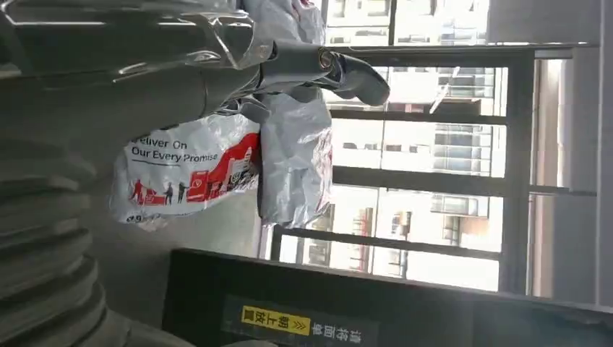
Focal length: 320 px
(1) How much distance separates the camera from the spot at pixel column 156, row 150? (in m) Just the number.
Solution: 0.243
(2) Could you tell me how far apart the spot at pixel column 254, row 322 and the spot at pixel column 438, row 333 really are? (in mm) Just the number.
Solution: 215
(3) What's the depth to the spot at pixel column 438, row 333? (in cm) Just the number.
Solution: 34.9
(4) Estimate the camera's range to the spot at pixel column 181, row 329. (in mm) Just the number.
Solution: 399
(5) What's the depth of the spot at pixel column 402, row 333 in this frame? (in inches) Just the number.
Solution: 14.0
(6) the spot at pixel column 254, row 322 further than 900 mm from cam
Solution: Nope
